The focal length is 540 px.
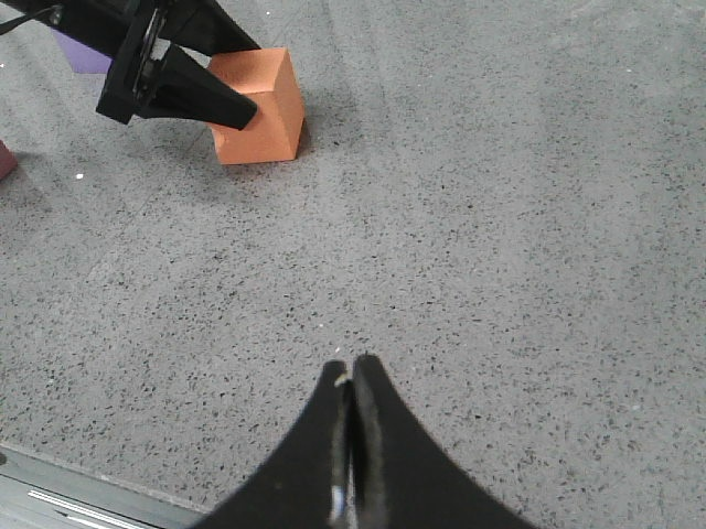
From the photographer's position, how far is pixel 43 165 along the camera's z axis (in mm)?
467

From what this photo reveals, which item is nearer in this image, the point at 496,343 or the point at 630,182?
the point at 496,343

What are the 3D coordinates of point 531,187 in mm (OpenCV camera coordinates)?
(119, -42, 358)

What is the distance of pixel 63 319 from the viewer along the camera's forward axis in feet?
1.127

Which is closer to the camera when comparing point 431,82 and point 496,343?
point 496,343

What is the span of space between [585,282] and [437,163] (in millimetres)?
137

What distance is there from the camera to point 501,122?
0.410 metres

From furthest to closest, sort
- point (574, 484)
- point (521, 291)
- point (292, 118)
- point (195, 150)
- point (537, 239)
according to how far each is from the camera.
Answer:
point (195, 150) → point (292, 118) → point (537, 239) → point (521, 291) → point (574, 484)

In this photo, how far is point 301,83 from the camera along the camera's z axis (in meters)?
0.496

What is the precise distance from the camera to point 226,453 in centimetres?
26.5

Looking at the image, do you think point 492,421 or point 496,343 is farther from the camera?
point 496,343

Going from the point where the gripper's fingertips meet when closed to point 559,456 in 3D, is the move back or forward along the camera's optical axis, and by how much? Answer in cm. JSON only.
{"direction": "forward", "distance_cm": 12.4}

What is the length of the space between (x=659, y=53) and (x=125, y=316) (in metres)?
0.448

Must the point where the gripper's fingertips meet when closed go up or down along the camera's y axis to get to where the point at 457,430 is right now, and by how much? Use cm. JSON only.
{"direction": "down", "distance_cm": 5.2}

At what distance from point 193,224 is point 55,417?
0.490 feet

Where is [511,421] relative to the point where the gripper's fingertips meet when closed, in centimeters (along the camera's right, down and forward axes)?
(7.2, 4.7, 13.7)

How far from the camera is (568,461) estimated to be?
0.238m

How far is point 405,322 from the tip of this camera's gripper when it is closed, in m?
0.186

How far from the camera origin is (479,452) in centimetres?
24.7

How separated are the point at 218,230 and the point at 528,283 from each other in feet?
0.677

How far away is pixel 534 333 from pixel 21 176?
42.5 cm

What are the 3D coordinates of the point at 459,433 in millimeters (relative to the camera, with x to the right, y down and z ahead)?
(51, 85, 254)

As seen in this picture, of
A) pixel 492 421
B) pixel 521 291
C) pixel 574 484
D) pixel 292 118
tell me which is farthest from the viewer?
pixel 292 118

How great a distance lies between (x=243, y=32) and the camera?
41.5 cm

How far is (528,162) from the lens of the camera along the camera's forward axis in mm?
375

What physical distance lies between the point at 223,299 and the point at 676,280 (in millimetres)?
256

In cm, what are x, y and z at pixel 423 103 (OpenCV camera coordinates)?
(6.0, -12.2, 44.5)
